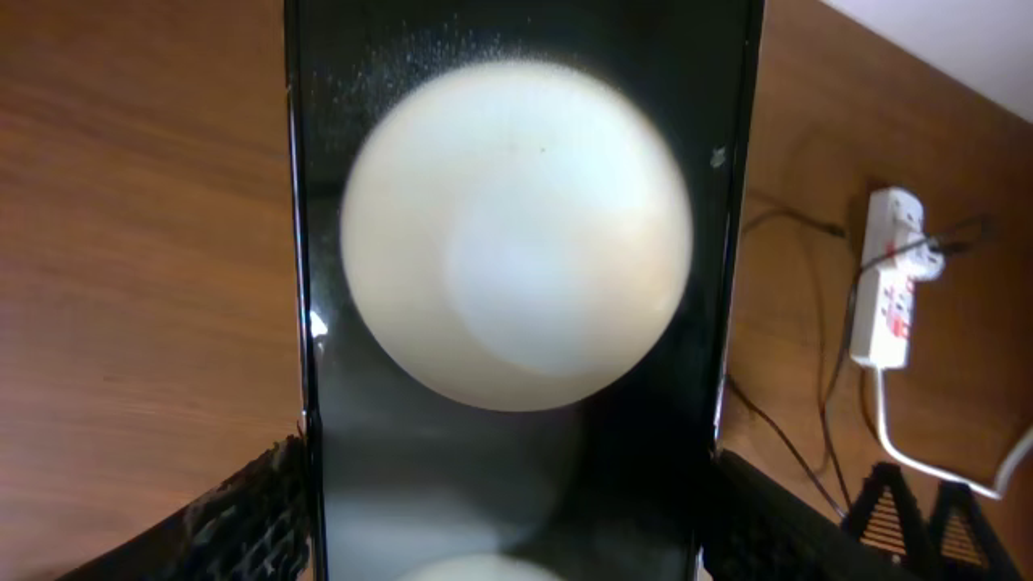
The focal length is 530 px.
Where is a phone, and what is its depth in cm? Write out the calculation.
Location: (554, 491)
Edge pixels: (299, 290), (730, 290)
Apparent span = 730 - 299 = 431 px
Real span ≈ 7.4 cm
Distance = focal length * real span / apparent span = 530 * 7.4 / 431 = 9.1 cm
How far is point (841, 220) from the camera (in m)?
0.611
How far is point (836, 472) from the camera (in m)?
0.581
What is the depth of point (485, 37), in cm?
7.9
